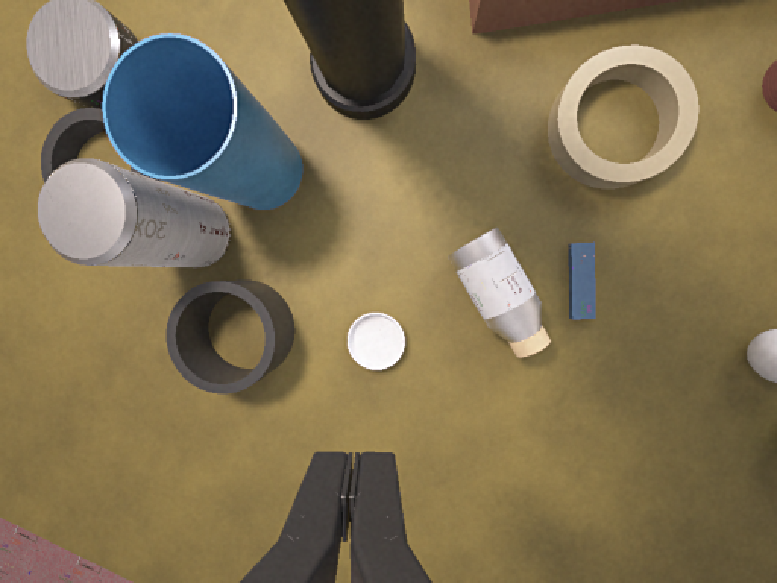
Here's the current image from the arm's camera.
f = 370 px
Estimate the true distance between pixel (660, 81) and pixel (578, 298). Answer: 0.180 m
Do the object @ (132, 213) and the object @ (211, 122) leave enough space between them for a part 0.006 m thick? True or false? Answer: true
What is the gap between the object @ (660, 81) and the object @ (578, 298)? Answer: 0.047 m
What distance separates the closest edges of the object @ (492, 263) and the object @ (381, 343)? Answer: 0.066 m
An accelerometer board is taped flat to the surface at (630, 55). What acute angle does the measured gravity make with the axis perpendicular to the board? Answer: 1 degree
